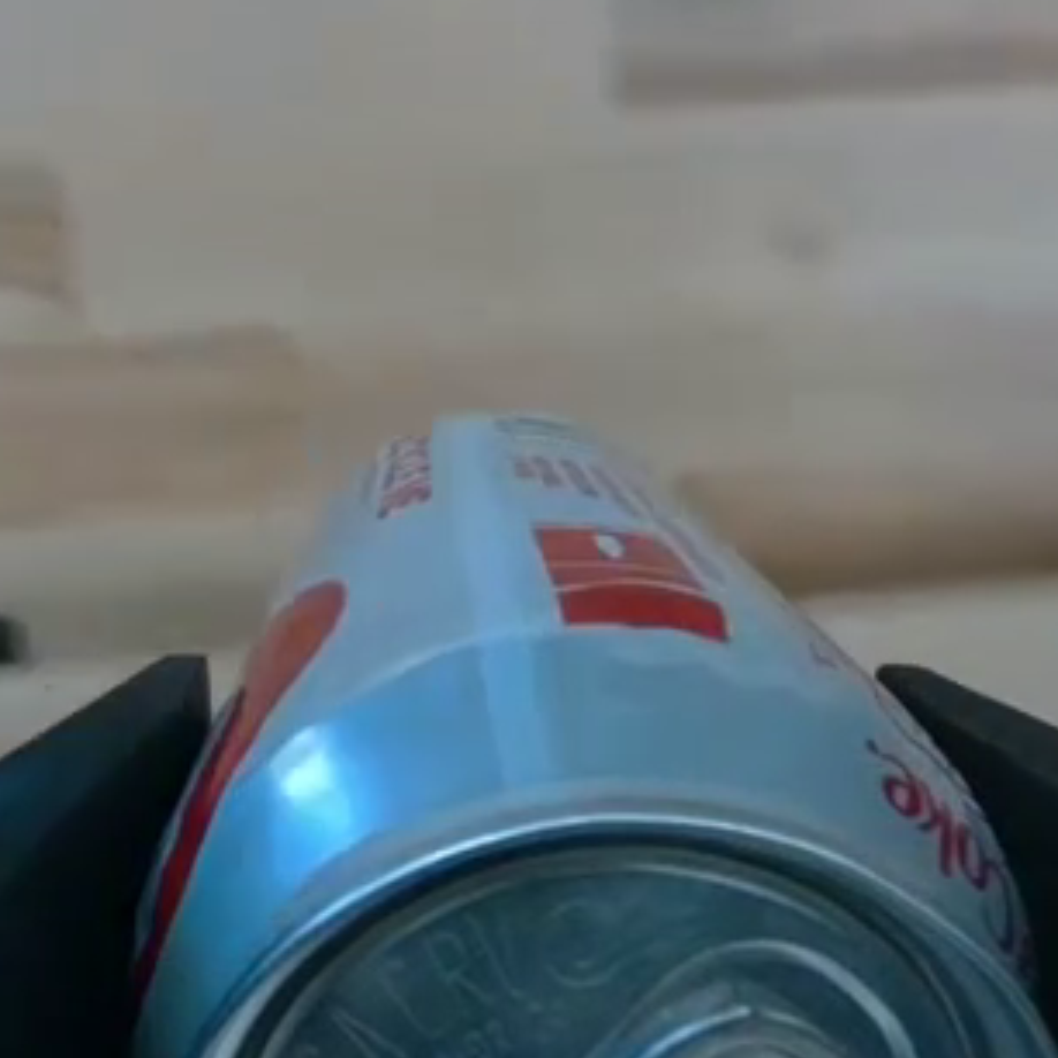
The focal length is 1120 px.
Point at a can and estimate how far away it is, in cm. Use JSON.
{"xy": [582, 883], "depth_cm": 6.3}
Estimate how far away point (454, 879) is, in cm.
6.2
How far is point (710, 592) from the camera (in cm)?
8.2
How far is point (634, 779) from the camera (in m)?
0.064
